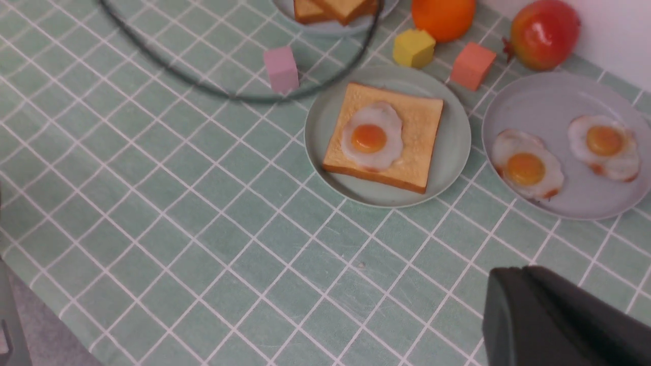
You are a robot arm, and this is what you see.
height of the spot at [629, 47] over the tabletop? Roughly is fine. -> Relative to the tabletop, the height of the spot at [629, 47] is 44 millimeters.
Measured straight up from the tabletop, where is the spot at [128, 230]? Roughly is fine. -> Measured up from the tabletop, the spot at [128, 230] is at 0 millimeters.
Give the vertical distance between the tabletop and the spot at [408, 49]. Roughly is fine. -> The spot at [408, 49] is 36 millimeters above the tabletop.
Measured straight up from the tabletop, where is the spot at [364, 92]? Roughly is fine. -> The spot at [364, 92] is 43 millimeters above the tabletop.
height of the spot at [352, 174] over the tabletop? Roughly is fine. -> Measured up from the tabletop, the spot at [352, 174] is at 18 millimeters.
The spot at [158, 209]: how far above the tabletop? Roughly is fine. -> Measured up from the tabletop, the spot at [158, 209] is at 0 millimeters.
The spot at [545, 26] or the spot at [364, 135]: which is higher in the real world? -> The one that's higher is the spot at [545, 26].
